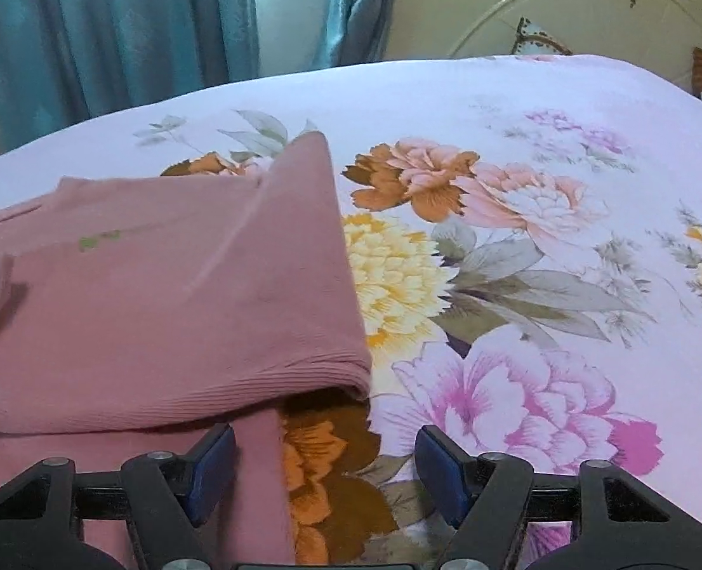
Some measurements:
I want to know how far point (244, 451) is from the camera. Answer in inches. 6 inches
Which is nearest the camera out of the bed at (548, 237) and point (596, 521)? point (596, 521)
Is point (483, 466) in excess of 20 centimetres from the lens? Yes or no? no
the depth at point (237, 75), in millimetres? 1154 millimetres
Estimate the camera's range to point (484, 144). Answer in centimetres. 36 centimetres
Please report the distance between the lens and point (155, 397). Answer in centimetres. 15 centimetres
